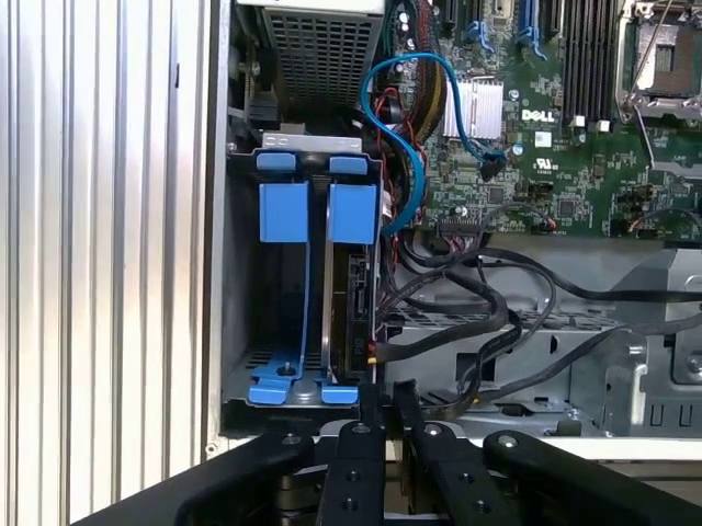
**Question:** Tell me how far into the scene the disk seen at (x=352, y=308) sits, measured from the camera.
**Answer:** ~20.3cm.

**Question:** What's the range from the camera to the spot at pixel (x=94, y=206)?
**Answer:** ~32.9cm.

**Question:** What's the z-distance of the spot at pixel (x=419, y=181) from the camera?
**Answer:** ~23.3cm.

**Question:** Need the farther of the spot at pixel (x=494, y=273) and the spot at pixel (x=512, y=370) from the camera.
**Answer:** The spot at pixel (x=494, y=273).

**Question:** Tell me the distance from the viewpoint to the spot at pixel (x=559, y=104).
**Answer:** ~33.7cm.

